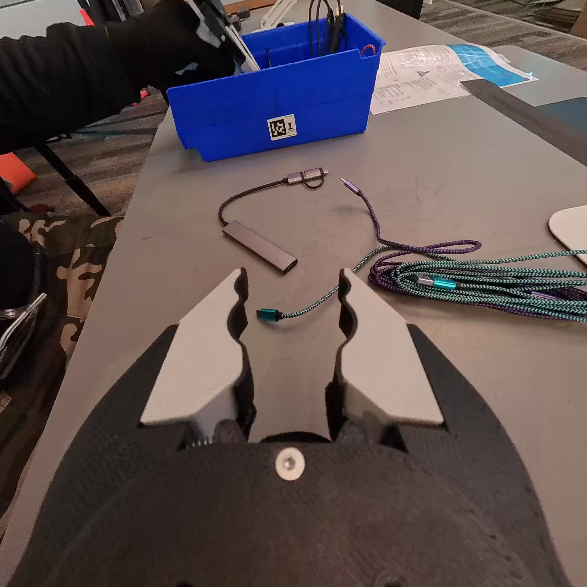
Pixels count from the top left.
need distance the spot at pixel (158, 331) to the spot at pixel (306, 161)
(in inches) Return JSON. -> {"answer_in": 12.2}
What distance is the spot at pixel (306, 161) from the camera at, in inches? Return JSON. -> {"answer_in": 14.6}
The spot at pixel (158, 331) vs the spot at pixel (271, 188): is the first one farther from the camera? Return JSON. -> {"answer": false}
